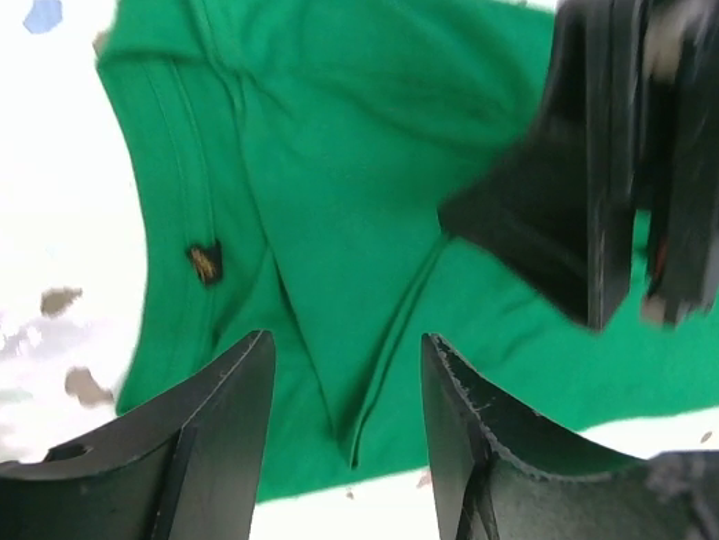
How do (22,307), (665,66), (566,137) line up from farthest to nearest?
(22,307) > (566,137) > (665,66)

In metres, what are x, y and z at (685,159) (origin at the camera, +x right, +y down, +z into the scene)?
(0.072, -0.025, 0.115)

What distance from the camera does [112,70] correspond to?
189 mm

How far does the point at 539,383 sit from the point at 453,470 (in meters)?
0.203

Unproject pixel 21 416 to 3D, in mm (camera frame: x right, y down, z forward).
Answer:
(-126, 55, 203)

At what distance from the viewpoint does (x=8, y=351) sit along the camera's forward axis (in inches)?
7.78

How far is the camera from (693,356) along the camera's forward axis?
1.047ft

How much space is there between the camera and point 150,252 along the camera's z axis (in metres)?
0.206

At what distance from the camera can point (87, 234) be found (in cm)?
19.9

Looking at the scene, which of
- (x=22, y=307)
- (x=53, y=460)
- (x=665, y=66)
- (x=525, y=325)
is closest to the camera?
(x=53, y=460)

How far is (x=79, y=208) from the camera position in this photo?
196 mm

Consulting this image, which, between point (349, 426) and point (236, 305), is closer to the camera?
point (236, 305)

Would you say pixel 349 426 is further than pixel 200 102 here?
Yes

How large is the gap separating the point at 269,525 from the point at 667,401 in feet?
0.788

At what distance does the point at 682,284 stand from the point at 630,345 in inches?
7.08

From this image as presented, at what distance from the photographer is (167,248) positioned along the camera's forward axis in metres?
0.206

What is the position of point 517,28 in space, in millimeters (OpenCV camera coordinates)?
(68, -104, 225)

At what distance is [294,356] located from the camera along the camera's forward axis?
9.07 inches

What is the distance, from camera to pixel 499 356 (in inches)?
10.53

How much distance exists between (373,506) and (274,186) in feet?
0.536

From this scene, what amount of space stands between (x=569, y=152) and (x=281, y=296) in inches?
5.01

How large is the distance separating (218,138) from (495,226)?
109mm

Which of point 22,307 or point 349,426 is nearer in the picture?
point 22,307
